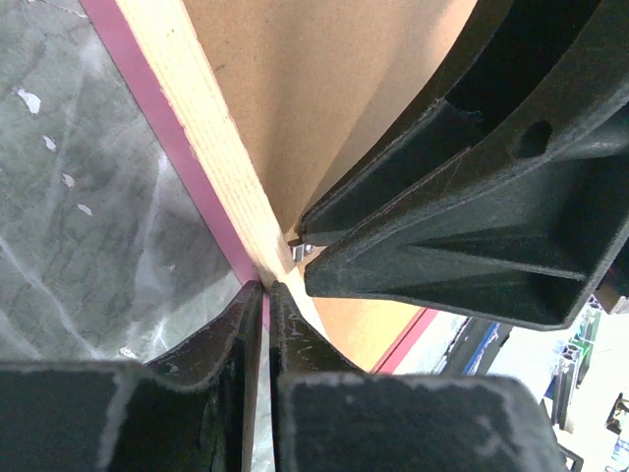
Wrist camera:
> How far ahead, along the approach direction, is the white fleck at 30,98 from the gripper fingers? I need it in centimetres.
0.8 cm
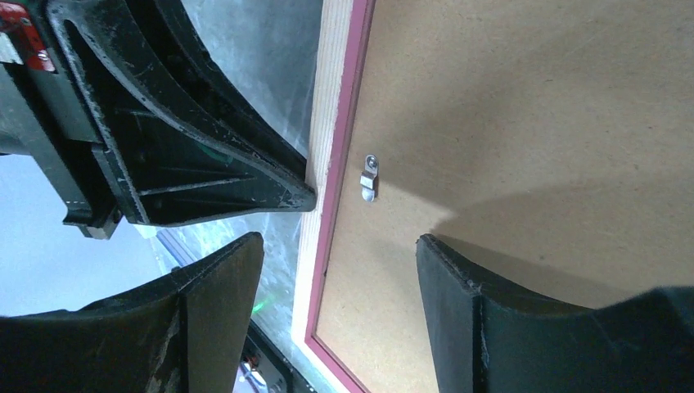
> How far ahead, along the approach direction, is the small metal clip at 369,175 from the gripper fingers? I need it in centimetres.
3.1 cm
